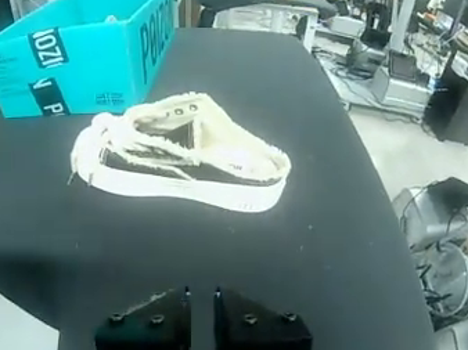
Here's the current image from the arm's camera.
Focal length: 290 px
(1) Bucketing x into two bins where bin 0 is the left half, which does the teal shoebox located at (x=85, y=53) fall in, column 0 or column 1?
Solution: column 0
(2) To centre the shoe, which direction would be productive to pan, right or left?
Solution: left
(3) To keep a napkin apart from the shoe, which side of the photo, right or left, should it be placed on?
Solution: right
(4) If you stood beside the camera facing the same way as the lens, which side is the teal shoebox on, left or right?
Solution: left
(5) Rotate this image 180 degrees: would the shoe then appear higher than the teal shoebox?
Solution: yes
